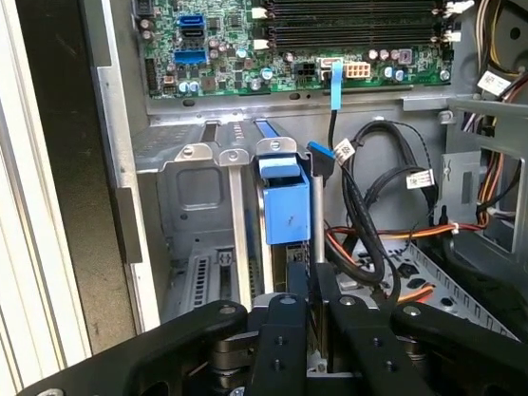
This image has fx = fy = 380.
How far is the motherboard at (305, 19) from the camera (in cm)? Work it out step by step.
Actual size ≈ 23.5 cm
Edge pixels: (136, 19), (447, 19)
Size in the image = 447 - 136 = 311 px
Depth = focal length · actual size / size in the image = 380 · 23.5 / 311 = 28.7 cm
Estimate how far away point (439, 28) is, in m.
0.291
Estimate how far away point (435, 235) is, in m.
0.323
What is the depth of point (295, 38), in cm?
28.0
